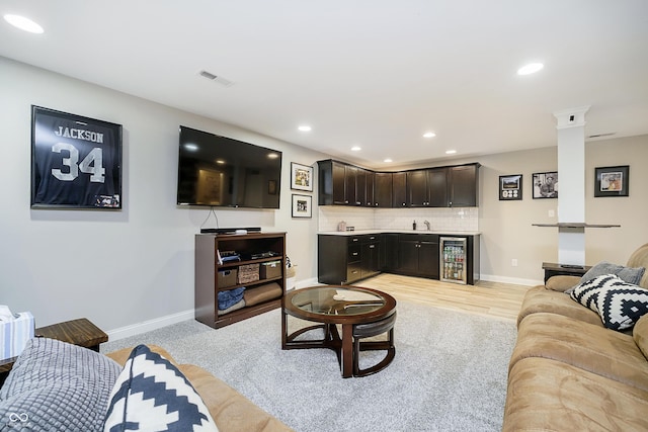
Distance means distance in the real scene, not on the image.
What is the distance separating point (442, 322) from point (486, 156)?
11.7ft

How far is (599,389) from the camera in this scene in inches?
47.7

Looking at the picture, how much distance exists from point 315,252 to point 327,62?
3.45 meters

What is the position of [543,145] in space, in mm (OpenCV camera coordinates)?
(3518, -1138, 4785)

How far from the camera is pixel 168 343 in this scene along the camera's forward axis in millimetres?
2781

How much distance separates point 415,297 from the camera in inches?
170

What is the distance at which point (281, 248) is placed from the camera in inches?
160

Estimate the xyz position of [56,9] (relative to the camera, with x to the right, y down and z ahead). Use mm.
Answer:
(-1566, -1208, 1743)

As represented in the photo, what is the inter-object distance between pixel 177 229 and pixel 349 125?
2.42 m

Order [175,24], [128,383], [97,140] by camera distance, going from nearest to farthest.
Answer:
1. [128,383]
2. [175,24]
3. [97,140]

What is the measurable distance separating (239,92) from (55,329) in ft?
7.49

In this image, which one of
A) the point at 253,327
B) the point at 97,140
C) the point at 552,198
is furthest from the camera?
the point at 552,198

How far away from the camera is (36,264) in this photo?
243 cm

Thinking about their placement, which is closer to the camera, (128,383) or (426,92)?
(128,383)

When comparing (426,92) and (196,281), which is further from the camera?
(196,281)

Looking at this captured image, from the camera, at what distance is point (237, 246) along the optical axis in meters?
3.94

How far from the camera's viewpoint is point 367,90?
2793 mm

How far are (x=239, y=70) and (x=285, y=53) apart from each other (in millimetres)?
488

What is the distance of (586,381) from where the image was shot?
1.26 meters

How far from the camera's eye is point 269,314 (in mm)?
3627

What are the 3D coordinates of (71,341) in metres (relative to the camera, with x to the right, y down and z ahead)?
(-1.23, 0.61, 1.45)

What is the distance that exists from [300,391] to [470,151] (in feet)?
15.6

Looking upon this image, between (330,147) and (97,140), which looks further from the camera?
(330,147)
